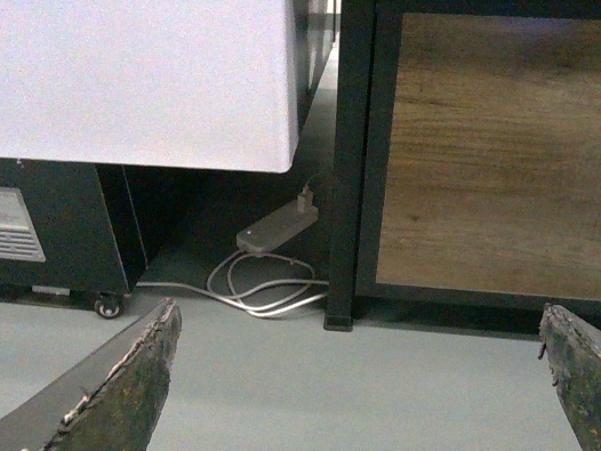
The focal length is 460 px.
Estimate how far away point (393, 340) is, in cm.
80.8
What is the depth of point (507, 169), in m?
0.627
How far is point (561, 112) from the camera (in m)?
0.577
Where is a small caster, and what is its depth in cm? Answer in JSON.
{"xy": [107, 305], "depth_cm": 84.6}
